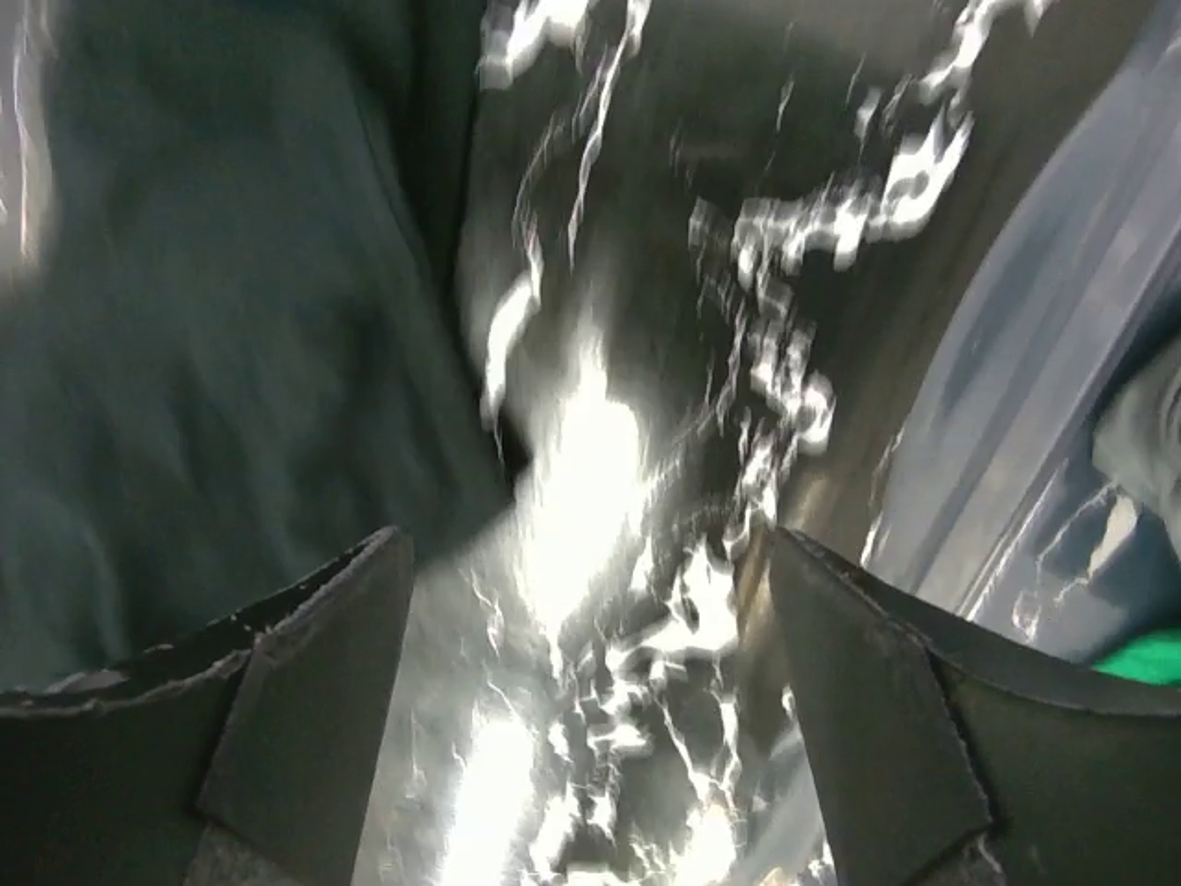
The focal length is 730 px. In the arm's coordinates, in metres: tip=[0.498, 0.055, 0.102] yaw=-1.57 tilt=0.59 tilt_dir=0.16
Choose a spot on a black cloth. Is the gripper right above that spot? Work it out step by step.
Black cloth: pixel (240, 388)
Going straight down, the gripper lands at: (621, 433)
Error right in the picture ≈ -0.104 m
Error up in the picture ≈ 0.021 m
Picture right, in the arm's axes = (cos(yaw), sin(yaw)) = (cos(-1.57), sin(-1.57)) = (0.001, -1.000)
Picture up, in the arm's axes = (-sin(yaw), cos(yaw)) = (1.000, 0.001)
Move = error right * picture right + error up * picture up = -0.104 * (0.001, -1.000) + 0.021 * (1.000, 0.001) = (0.021, 0.104) m
Target = tip + move = (0.498, 0.055) + (0.021, 0.104) = (0.519, 0.159) m
Distance to move = sqrt(0.021^2 + 0.104^2) = 0.106 m
Lined up (within 0.02 m)? 0.106 >= 0.02, so no
